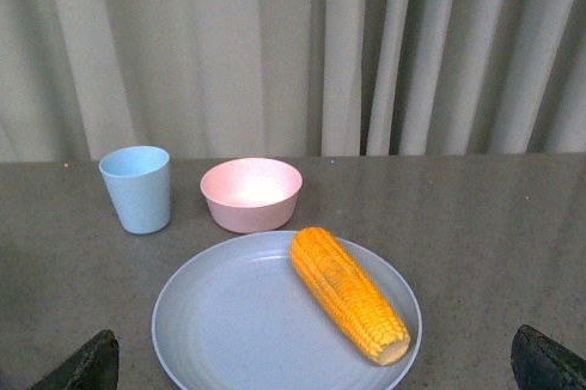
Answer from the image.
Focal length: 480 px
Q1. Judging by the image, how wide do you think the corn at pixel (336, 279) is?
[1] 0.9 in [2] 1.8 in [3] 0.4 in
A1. [2] 1.8 in

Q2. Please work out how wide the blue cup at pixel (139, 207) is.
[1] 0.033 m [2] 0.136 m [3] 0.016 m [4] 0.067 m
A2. [4] 0.067 m

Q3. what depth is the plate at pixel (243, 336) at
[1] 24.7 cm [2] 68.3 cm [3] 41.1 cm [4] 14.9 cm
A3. [3] 41.1 cm

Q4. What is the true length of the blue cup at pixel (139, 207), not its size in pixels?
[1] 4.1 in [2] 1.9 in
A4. [1] 4.1 in

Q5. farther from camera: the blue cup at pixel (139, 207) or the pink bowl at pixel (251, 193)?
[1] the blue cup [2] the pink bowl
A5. [2] the pink bowl

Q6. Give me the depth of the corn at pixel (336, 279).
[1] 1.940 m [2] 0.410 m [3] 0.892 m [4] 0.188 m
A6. [2] 0.410 m

